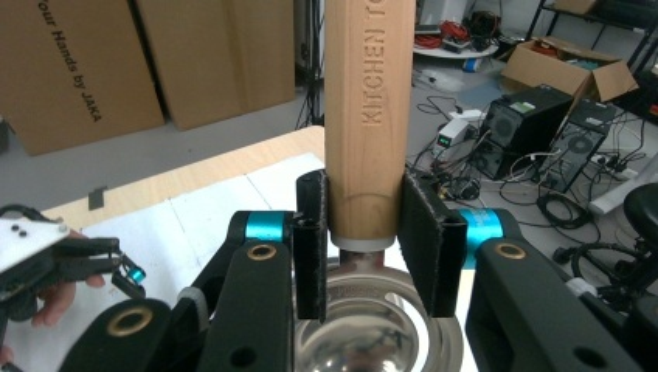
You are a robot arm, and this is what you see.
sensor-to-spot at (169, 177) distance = 0.60m
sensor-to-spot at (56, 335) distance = 0.37m
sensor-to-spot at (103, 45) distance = 1.51m
